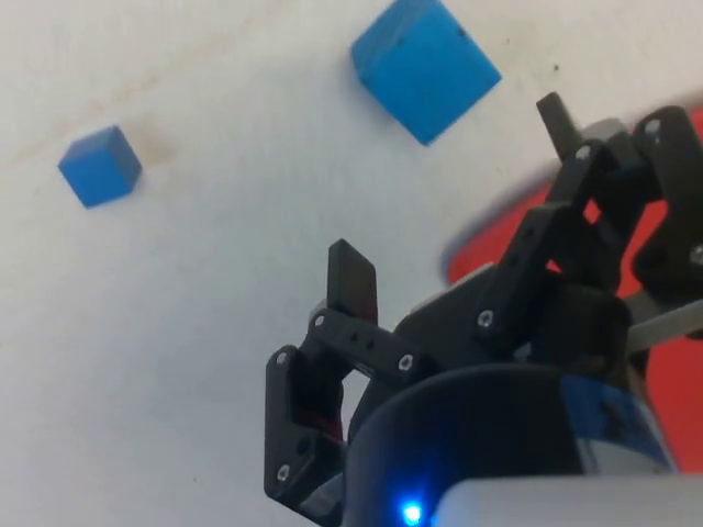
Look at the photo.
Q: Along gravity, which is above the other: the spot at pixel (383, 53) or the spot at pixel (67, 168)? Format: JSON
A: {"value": "spot at pixel (383, 53)"}
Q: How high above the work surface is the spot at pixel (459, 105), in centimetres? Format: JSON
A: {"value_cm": 5.3}
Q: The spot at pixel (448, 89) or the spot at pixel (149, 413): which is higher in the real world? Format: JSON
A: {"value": "spot at pixel (448, 89)"}
